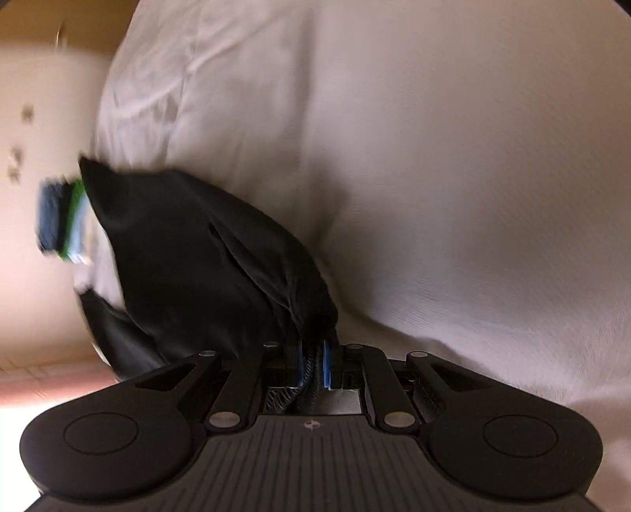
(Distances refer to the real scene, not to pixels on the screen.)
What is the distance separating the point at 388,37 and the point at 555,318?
185mm

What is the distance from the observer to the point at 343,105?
0.176 m

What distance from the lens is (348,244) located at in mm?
183

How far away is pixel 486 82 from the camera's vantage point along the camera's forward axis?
10.7cm

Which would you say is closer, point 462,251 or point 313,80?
point 462,251

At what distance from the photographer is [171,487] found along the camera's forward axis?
0.035 m

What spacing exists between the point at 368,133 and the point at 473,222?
0.276 ft

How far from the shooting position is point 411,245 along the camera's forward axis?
160 mm

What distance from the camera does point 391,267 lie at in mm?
168

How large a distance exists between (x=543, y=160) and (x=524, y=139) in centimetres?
1.4

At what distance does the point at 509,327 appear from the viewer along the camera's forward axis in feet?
0.430

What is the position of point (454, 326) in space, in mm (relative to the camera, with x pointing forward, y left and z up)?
(150, -78, -33)

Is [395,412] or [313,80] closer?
[395,412]

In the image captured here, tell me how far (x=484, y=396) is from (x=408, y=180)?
0.424ft

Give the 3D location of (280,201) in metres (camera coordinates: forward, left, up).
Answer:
(0.212, 0.027, 0.049)

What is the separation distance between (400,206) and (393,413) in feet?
0.419

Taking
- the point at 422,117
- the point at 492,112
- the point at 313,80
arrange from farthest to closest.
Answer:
the point at 313,80
the point at 422,117
the point at 492,112

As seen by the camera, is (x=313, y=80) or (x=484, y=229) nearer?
(x=484, y=229)

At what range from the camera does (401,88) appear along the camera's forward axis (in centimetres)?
14.4

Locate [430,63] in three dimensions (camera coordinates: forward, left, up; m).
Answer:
(0.123, -0.062, 0.113)

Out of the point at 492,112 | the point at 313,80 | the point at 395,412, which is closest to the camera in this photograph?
the point at 395,412

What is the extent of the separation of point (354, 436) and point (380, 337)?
0.424ft

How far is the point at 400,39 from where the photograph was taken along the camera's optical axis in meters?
0.126
